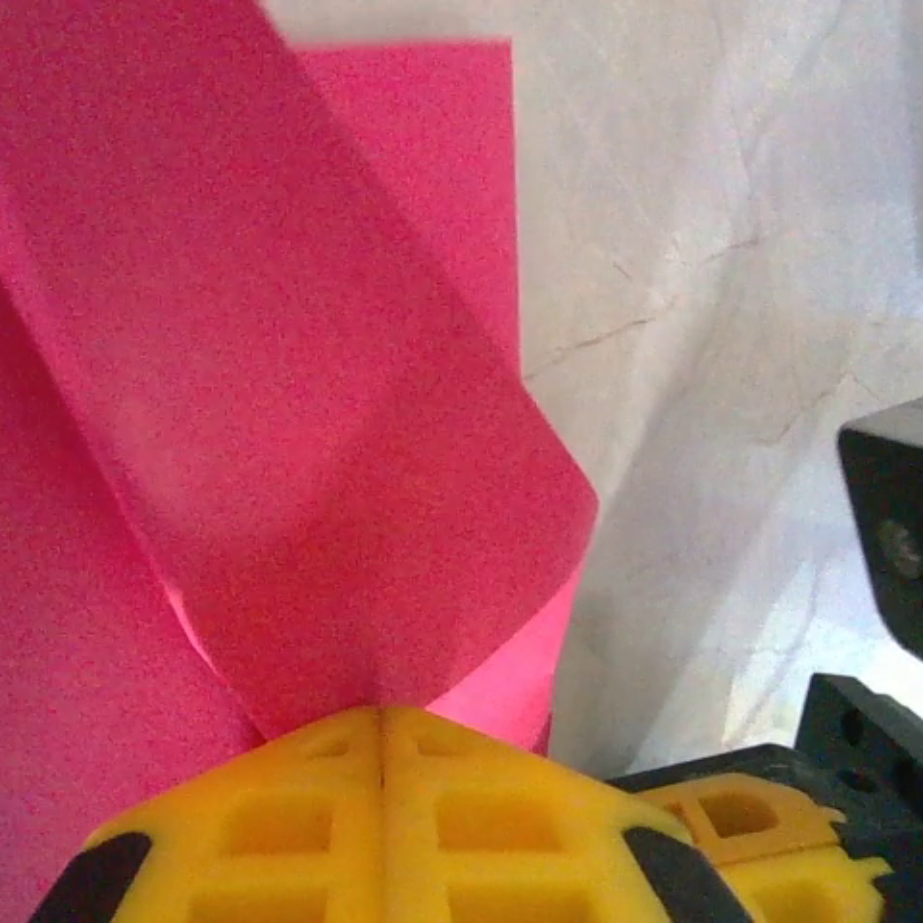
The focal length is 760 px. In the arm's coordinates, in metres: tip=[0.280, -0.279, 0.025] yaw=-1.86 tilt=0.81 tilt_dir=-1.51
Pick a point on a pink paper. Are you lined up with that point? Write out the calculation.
Pink paper: at (337, 472)
Where the gripper would land if lowered vertically: (343, 728)
Offset right in the picture ≈ -0.003 m
Offset up in the picture ≈ 0.036 m
Picture right, in the arm's axes = (cos(yaw), sin(yaw)) = (cos(-1.86), sin(-1.86)) = (-0.285, -0.958)
Picture up, in the arm's axes = (-sin(yaw), cos(yaw)) = (0.958, -0.285)
Move = offset right × picture right + offset up × picture up = -0.003 × (-0.285, -0.958) + 0.036 × (0.958, -0.285) = (0.035, -0.007) m
Target = tip + move = (0.280, -0.279) + (0.035, -0.007) = (0.315, -0.286) m
Length of the move = √(0.035² + (-0.007)²) = 0.036 m
Lined up (within 0.02 m)? 0.036 ≥ 0.02, so no
